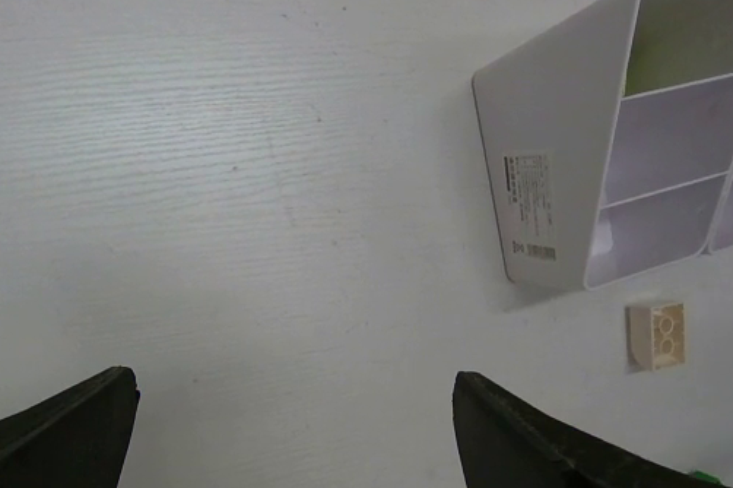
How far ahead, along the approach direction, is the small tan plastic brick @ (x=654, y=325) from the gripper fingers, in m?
0.176 meters
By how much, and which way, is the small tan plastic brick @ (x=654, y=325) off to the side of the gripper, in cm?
25.0 centimeters to the right
